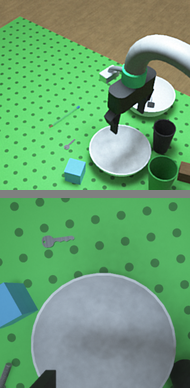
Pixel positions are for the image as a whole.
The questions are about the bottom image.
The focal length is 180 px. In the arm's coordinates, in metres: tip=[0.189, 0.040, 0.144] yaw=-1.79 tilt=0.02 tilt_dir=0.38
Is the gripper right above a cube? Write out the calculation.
Cube: at (5, 305)
Spot straight below the gripper: (122, 332)
Error right in the picture ~ -0.156 m
Error up in the picture ~ 0.046 m
Picture right, in the arm's axes = (cos(yaw), sin(yaw)) = (cos(-1.79), sin(-1.79)) = (-0.217, -0.976)
Picture up, in the arm's axes = (-sin(yaw), cos(yaw)) = (0.976, -0.217)
Move = error right * picture right + error up * picture up = -0.156 * (-0.217, -0.976) + 0.046 * (0.976, -0.217) = (0.079, 0.142) m
Goal = tip + move = (0.189, 0.040) + (0.079, 0.142) = (0.268, 0.182) m
Length of the move = sqrt(0.079**2 + 0.142**2) = 0.162 m
Lined up (within 0.02 m)? 0.162 >= 0.02, so no
